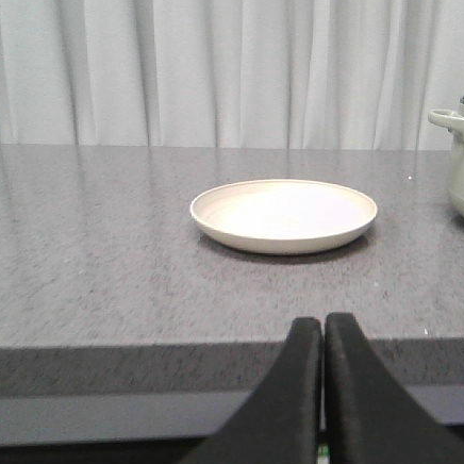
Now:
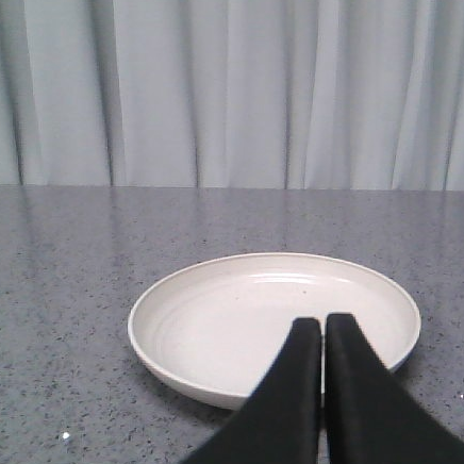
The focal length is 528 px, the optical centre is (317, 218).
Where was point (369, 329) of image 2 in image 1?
[345, 221]
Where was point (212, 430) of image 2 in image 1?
[247, 262]
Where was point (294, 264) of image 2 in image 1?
[295, 187]
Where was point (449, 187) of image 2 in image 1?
[420, 148]
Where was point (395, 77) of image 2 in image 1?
[375, 59]
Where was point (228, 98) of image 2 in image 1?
[242, 75]
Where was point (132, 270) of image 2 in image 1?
[179, 194]
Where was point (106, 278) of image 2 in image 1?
[163, 198]
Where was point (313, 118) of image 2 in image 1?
[309, 92]
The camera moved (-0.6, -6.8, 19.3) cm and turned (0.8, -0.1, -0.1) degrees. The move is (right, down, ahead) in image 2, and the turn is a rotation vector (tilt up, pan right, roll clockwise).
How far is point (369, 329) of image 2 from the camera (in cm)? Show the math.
Match in image 1: (345, 221)
Lens distortion: small
Corrected for the turn = (345, 221) rotated by (-0.8, 0.1, 0.1) degrees = (346, 228)
Shift in y = 228 − 329 = -101 px
Pixels from centre = 228 − 218 = 10 px
Depth = (focal length × move down − pixels from centre × move ahead) ÷ shift = (528 × (-6.8) − 10 × 19.3) ÷ (-101) = (-3590.4 − 193) ÷ (-101) = -3783.4 ÷ (-101) = 37.5 cm
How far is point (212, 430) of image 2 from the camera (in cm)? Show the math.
Match in image 1: (247, 262)
Lens distortion: small
Corrected for the turn = (247, 262) rotated by (-0.8, 0.1, 0.1) degrees = (248, 269)
Shift in y = 269 − 430 = -161 px
Pixels from centre = 269 − 218 = 51 px
Depth = (focal length × move down − pixels from centre × move ahead) ÷ shift = (528 × (-6.8) − 51 × 19.3) ÷ (-161) = (-3590.4 − 984.3) ÷ (-161) = -4574.7 ÷ (-161) = 28.4 cm
